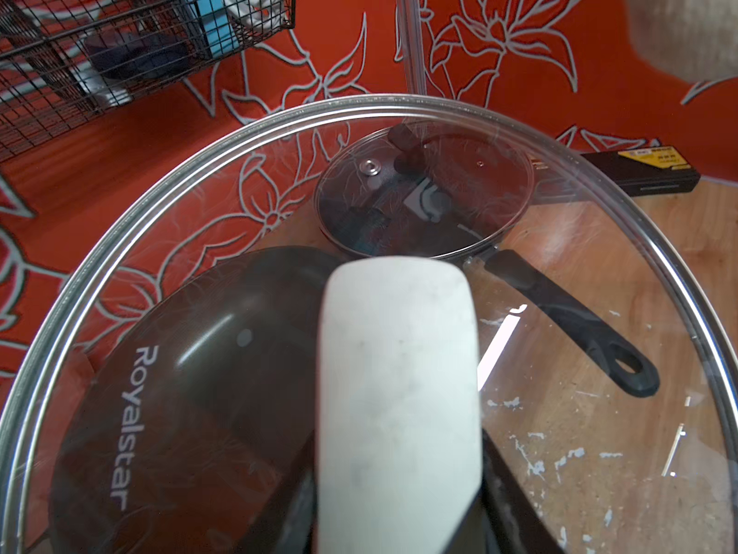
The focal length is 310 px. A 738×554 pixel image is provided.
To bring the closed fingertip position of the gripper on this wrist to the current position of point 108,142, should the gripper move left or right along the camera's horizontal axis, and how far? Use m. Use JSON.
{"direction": "left", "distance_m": 0.328}

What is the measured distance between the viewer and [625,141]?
0.535 m

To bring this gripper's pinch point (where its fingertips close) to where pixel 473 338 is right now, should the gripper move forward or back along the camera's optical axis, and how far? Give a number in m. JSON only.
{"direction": "back", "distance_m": 0.022}

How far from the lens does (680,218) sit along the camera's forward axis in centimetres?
38.8

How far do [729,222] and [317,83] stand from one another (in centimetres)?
67.0

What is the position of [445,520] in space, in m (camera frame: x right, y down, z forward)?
(0.017, 0.049, 0.067)

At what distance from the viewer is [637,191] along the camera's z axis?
16.68 inches

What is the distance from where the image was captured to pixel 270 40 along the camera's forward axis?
494mm

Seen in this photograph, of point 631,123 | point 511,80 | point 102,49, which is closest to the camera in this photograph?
point 102,49

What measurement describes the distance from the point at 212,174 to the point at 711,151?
0.724 metres

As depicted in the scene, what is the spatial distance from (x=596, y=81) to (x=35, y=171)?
2.683 ft

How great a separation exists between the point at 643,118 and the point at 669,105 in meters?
0.039

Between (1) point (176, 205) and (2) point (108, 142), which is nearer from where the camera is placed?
(1) point (176, 205)

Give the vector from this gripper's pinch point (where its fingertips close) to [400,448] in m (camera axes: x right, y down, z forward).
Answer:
(-0.003, -0.012, -0.026)

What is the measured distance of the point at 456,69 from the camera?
672 mm

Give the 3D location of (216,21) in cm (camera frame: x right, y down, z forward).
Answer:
(-14.7, -23.1, 30.9)

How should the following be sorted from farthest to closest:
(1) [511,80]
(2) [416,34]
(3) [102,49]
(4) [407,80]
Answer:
(4) [407,80]
(2) [416,34]
(1) [511,80]
(3) [102,49]

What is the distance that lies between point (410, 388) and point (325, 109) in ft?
0.493

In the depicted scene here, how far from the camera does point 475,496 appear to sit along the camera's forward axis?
0.222ft

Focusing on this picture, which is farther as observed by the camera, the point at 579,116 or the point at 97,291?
the point at 579,116

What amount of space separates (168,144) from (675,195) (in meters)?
0.734

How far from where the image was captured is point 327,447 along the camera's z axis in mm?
70

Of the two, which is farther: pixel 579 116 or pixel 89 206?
pixel 579 116

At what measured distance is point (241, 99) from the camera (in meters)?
0.498

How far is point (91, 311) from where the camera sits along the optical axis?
0.490ft

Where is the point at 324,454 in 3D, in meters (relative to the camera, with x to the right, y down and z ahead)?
(-0.009, 0.036, 0.070)

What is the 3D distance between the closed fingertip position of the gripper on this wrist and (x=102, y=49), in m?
0.380
